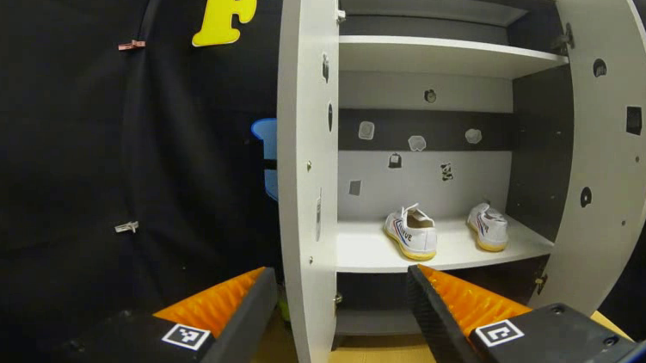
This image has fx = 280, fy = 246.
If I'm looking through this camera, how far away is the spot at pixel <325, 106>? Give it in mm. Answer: Approximately 293 mm.
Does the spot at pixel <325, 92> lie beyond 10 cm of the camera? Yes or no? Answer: yes
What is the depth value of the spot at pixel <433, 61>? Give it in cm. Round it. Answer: That's 51 cm.
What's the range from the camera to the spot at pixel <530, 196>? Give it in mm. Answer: Estimated at 541 mm.
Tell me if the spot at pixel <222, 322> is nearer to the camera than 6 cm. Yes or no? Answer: no
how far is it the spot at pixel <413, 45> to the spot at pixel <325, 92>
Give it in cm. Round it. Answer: Around 25 cm.
